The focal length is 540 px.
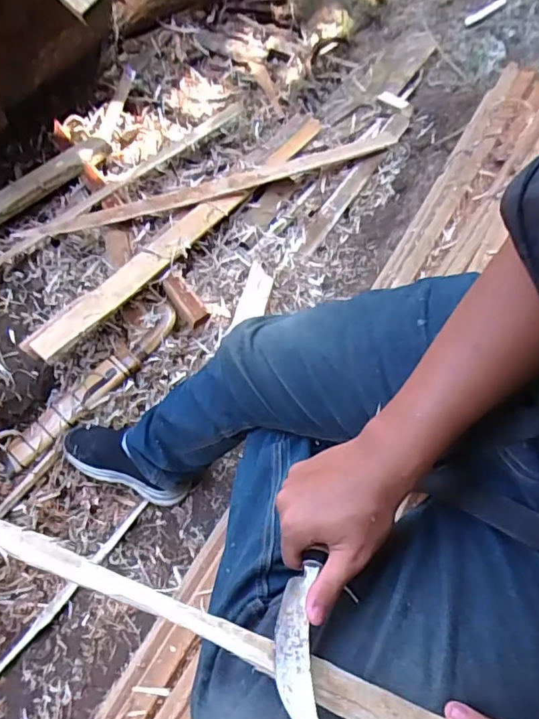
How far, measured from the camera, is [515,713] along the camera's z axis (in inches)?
13.02

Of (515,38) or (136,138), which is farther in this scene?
(515,38)

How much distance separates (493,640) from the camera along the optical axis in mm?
352

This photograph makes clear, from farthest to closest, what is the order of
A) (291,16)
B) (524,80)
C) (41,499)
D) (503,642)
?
(291,16) > (524,80) > (41,499) > (503,642)

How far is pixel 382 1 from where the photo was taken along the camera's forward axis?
1694 millimetres

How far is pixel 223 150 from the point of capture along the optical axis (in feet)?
4.466

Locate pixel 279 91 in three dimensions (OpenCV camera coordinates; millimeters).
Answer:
(22, -701, 1498)

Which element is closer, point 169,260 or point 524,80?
point 169,260

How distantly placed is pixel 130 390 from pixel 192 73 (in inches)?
34.67

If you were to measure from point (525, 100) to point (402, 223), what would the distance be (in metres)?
0.346

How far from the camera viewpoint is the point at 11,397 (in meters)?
1.027

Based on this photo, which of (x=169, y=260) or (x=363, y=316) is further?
(x=169, y=260)

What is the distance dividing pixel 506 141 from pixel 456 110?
36.9 cm

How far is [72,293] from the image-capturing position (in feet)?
3.744

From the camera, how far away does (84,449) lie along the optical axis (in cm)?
98.3

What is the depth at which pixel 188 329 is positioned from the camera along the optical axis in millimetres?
1147

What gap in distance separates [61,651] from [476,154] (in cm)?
123.6

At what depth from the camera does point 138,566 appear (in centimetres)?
91.7

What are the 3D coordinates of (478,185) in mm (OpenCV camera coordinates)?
(407, -334, 1110)

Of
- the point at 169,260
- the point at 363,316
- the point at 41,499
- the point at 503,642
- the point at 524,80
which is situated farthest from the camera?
the point at 524,80

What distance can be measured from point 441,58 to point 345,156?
548 mm

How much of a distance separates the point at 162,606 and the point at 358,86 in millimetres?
1573

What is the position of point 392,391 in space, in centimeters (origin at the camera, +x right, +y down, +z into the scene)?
(11.4, 3.2, 50.6)
